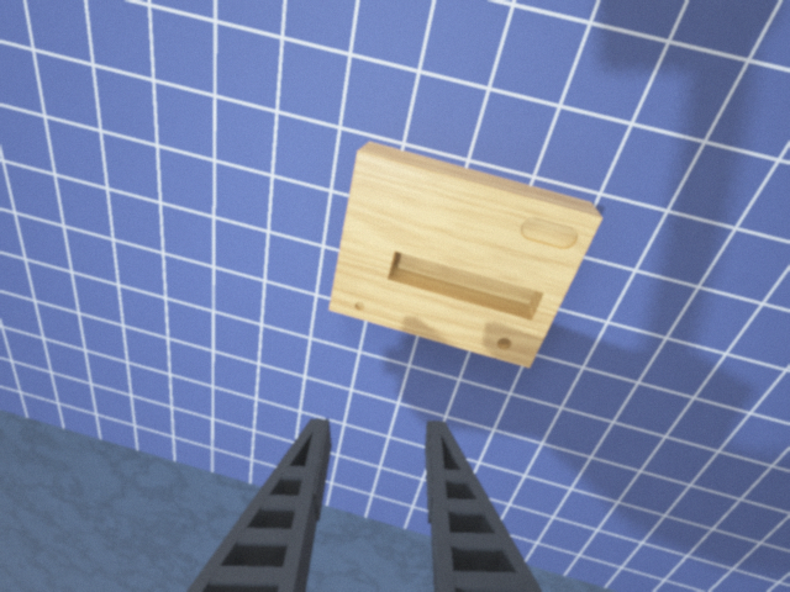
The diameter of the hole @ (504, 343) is 0.3 inches.
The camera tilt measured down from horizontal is 60°.
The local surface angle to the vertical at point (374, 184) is 90°.
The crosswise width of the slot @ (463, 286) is 0.6 inches.
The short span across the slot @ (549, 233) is 0.4 inches.
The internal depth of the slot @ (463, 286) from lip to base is 0.6 inches.
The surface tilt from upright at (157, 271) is 90°.
